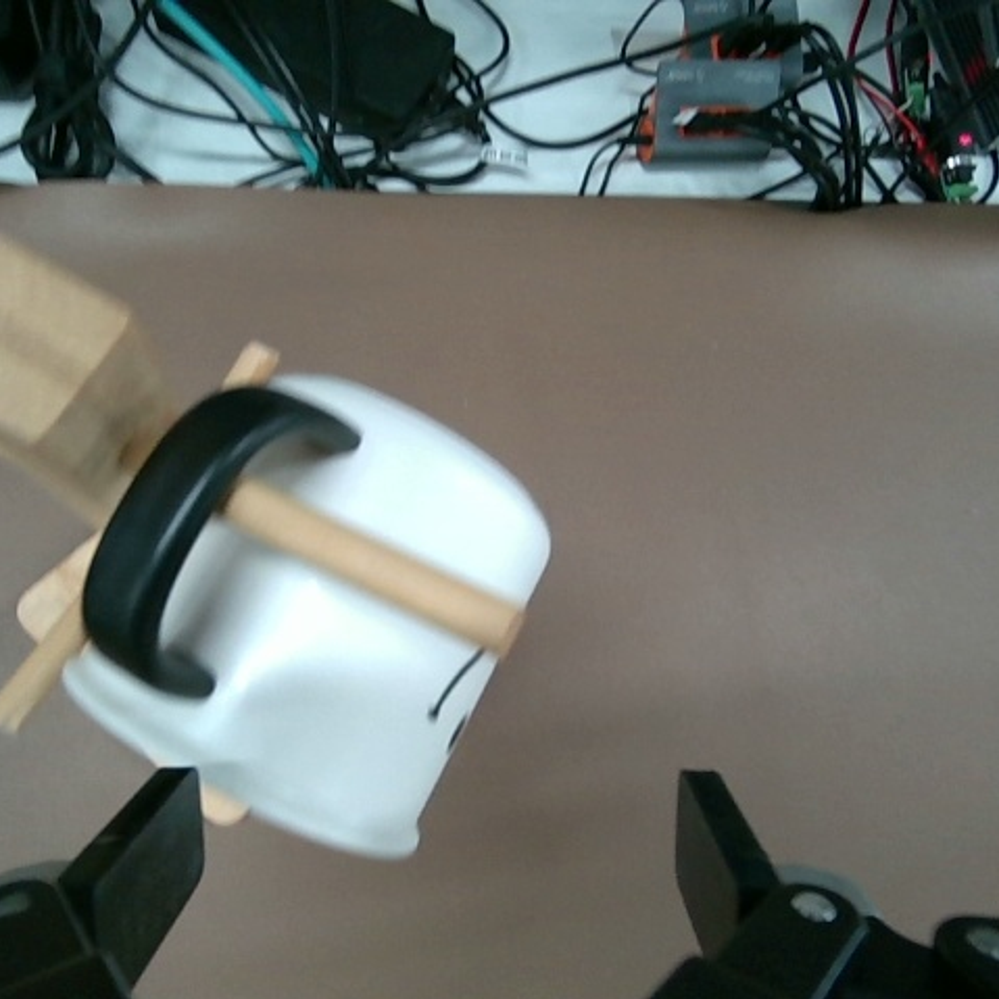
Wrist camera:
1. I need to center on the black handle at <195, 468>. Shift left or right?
Left!
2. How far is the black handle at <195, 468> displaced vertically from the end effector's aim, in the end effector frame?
Target offset 7.1 cm up.
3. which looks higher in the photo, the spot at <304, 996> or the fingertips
The fingertips are higher in the photo.
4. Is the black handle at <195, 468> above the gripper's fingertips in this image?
Yes.
